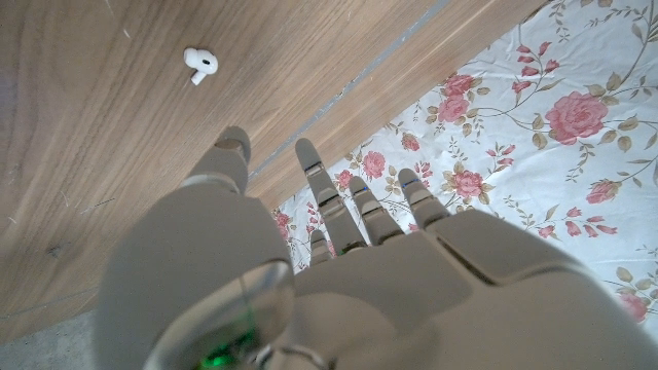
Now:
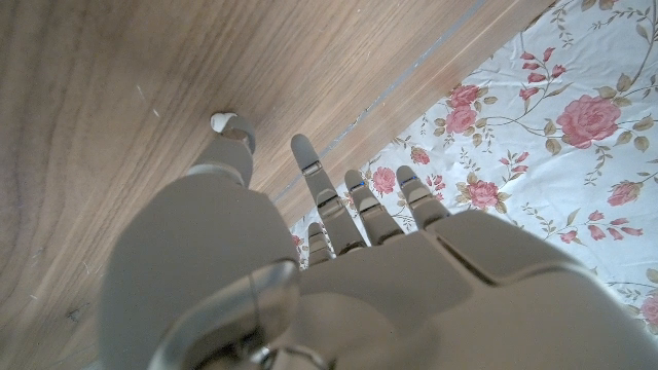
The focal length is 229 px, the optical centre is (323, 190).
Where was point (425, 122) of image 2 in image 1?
[418, 109]
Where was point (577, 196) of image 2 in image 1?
[558, 192]
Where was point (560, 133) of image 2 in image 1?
[548, 128]
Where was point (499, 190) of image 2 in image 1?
[483, 181]
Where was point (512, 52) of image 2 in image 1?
[509, 45]
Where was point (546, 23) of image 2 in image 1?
[545, 16]
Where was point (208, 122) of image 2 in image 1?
[181, 57]
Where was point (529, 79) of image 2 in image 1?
[523, 72]
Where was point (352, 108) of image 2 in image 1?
[336, 75]
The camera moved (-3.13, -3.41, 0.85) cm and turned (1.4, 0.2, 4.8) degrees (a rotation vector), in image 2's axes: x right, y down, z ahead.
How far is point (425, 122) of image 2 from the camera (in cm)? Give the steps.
Match in image 1: (418, 109)
Lens distortion: small, but non-square pixels can throw off triangulation
Depth by eye ≈ 53.6 cm
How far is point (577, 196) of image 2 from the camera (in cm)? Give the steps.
Match in image 1: (558, 192)
Lens distortion: small
With the camera's turn undone = (558, 192) rotated by (-1.4, -0.2, -4.8) degrees = (556, 178)
Disparity in x = 556 - 577 = -21 px
Pixels from centre = 556 - 323 = 233 px
Depth = (focal length × move right - pixels from centre × move ahead) / disparity = (229 × (-3.13) - 233 × 0.85) / (-21) = (-716.77 - 198.05) / (-21) = -914.82 / (-21) = 43.6 cm
